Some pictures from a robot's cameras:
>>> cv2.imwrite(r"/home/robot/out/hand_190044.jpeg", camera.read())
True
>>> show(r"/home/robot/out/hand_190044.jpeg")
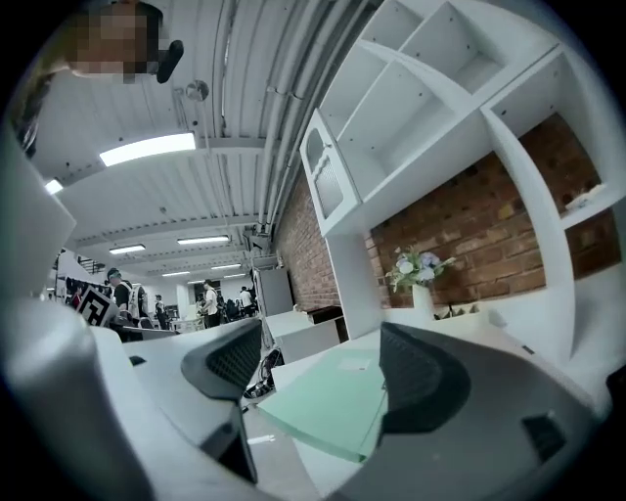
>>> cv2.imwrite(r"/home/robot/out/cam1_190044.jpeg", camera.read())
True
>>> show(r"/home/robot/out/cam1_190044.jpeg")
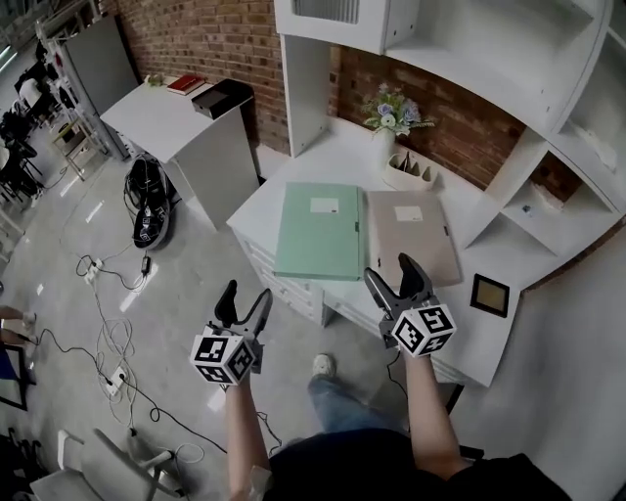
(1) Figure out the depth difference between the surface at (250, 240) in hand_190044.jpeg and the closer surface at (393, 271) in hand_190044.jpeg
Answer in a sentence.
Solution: The surface at (250, 240) in hand_190044.jpeg is more remote from the camera than the surface at (393, 271) in hand_190044.jpeg by 325.8 cm.
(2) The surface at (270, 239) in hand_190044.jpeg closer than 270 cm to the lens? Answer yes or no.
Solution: no
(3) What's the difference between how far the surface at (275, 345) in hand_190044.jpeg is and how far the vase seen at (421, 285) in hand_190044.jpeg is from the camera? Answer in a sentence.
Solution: The front-to-back separation from the vase seen at (421, 285) in hand_190044.jpeg back to the surface at (275, 345) in hand_190044.jpeg is 117.5 cm.
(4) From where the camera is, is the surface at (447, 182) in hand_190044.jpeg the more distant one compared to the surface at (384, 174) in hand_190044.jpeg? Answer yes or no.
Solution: no
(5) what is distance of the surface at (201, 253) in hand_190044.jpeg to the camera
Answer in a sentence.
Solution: Looking through the camera, the surface at (201, 253) in hand_190044.jpeg is about 362.1 cm away.
